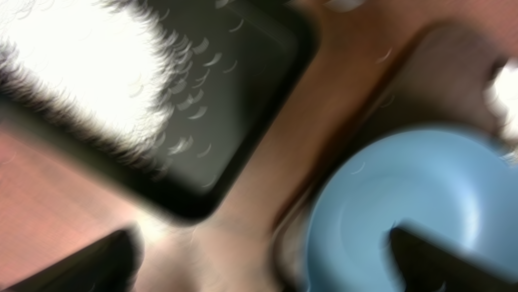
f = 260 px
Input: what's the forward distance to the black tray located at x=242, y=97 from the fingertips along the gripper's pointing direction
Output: Approx. 0.156 m
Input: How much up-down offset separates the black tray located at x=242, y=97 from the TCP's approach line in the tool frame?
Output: Up: 0.009 m
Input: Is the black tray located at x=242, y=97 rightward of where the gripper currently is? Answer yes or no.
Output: No
